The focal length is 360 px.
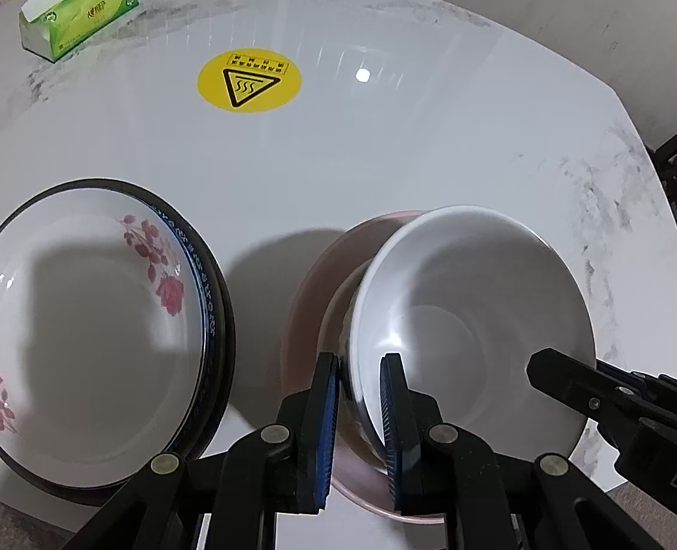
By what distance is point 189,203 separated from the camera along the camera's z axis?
0.239 metres

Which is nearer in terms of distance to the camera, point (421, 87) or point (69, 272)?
point (69, 272)

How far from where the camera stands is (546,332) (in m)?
0.147

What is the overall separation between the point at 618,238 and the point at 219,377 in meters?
0.452

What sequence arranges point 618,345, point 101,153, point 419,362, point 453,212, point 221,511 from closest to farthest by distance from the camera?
point 221,511 → point 453,212 → point 419,362 → point 101,153 → point 618,345

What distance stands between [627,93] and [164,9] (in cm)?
184.0

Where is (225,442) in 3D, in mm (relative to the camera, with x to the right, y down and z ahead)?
(-68, 99, 192)

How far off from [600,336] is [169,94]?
0.465m

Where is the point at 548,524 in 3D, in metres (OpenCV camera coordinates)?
(0.039, 0.048, 0.048)

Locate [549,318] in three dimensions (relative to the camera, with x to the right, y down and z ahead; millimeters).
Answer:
(97, 20, 147)

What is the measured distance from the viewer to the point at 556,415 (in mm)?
128

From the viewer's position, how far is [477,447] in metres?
0.070

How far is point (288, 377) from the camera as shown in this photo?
0.463 feet

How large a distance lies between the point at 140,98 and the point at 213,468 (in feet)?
1.027

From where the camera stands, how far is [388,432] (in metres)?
0.088

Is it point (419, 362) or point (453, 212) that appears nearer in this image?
point (453, 212)

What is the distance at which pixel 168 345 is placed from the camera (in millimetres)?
188

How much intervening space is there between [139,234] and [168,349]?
0.228 ft

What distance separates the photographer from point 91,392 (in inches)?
6.77

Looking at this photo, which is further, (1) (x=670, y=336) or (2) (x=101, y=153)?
(1) (x=670, y=336)

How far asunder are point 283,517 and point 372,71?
39.7 centimetres

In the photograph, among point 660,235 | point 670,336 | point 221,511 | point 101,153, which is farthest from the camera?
point 660,235

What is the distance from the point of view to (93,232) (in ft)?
0.624
